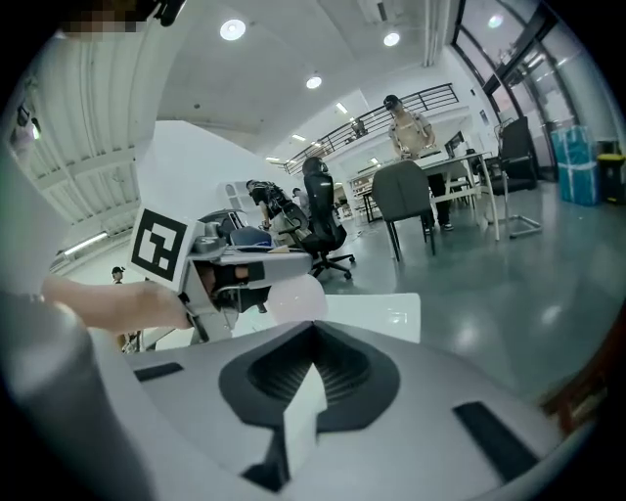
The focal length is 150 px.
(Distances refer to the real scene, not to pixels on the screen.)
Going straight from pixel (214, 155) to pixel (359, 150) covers 4.47 metres.
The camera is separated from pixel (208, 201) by 2.12 metres.
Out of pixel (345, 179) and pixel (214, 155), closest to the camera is pixel (214, 155).
